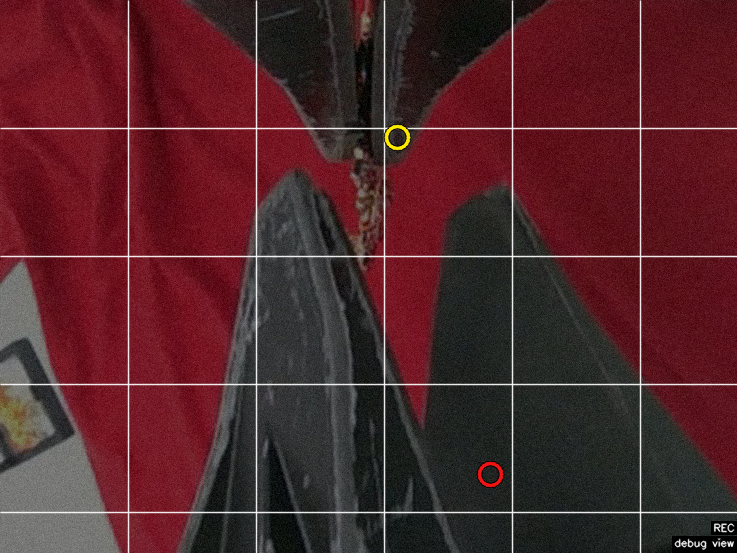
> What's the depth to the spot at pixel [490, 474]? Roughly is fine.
About 6 in.
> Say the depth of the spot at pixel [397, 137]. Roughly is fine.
About 5 in.
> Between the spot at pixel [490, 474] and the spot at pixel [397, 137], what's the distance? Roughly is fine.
About 3 in.
